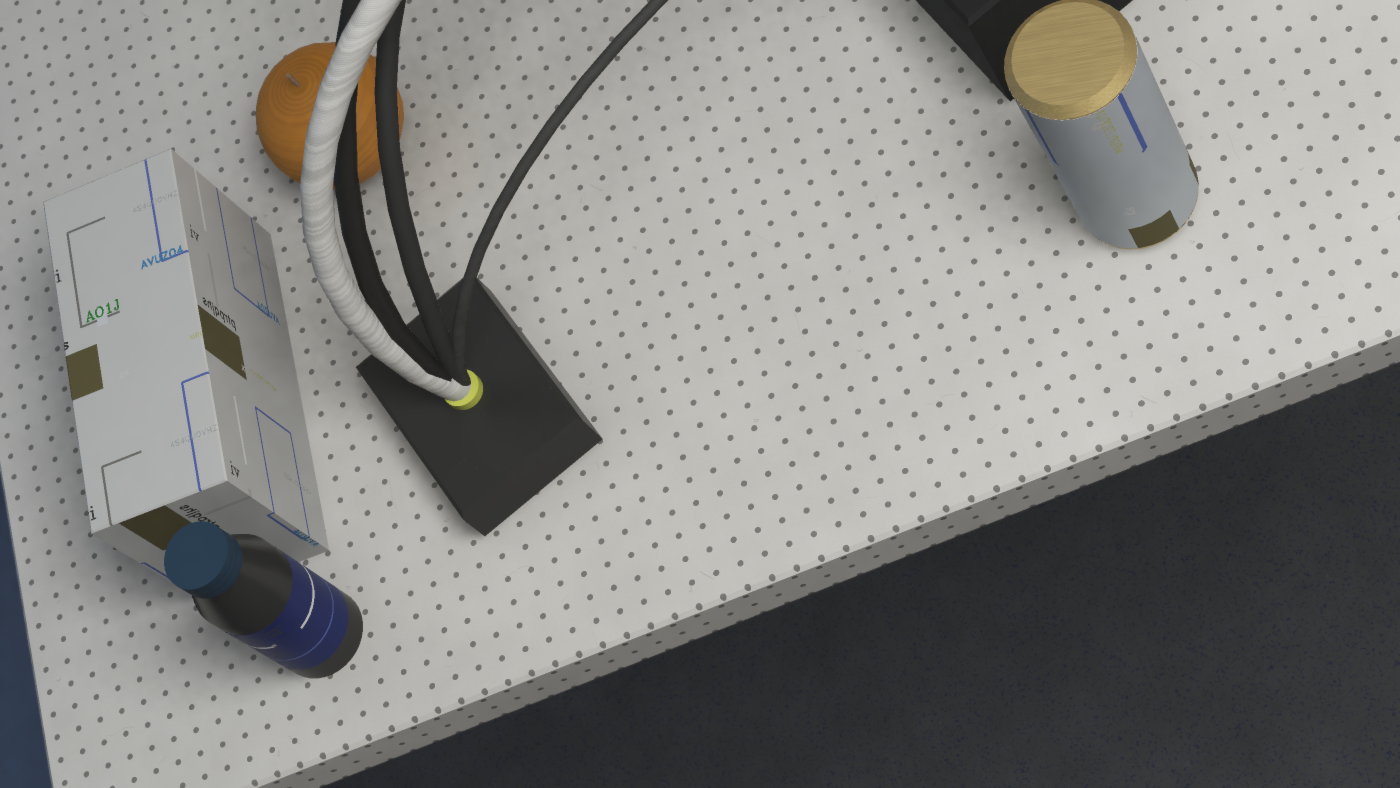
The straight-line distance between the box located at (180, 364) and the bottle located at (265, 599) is 0.1 m.
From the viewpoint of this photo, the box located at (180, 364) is 1.3 m away.
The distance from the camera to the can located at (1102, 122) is 1.1 m.
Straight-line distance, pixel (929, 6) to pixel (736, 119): 0.1 m.
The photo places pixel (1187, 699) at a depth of 2.0 m.
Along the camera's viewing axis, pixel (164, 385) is 1.3 m out.
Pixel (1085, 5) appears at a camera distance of 1.1 m.
